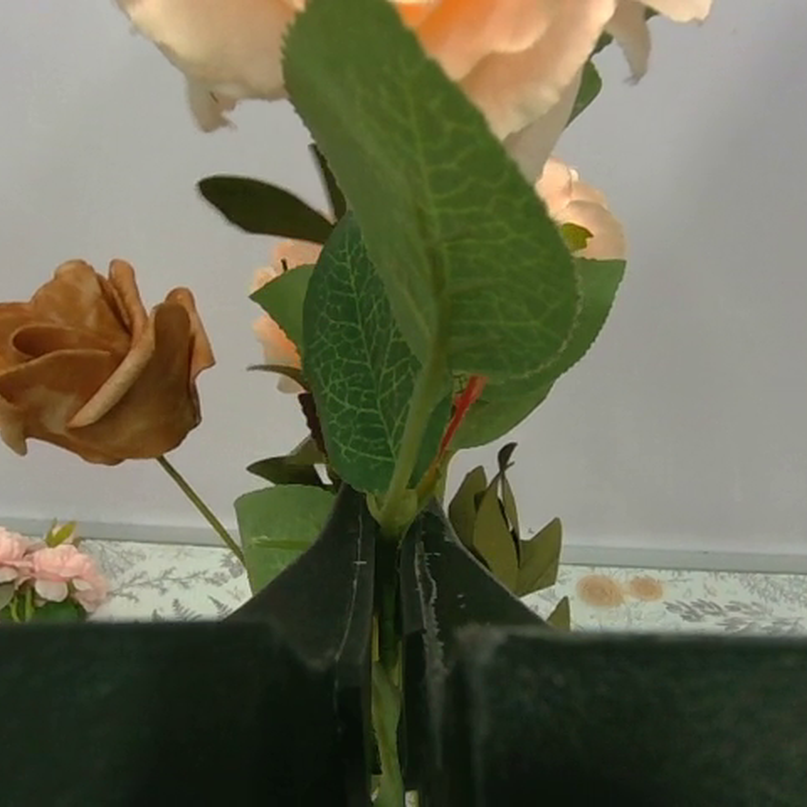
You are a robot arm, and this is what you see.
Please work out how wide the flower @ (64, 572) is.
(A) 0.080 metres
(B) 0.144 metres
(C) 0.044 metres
(C)
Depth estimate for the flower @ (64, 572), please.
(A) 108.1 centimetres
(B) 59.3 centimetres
(B)
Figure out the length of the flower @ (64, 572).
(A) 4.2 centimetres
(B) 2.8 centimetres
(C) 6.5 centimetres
(C)
